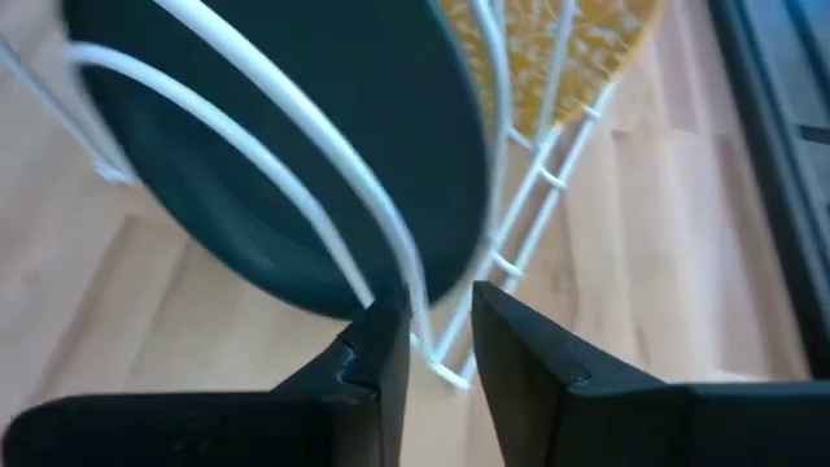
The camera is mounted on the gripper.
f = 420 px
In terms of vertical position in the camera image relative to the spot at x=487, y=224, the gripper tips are further down.
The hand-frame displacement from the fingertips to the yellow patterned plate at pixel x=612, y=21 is 4 in right, 3 in up and 6 in forward.
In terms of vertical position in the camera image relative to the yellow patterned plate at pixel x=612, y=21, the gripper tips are further down.
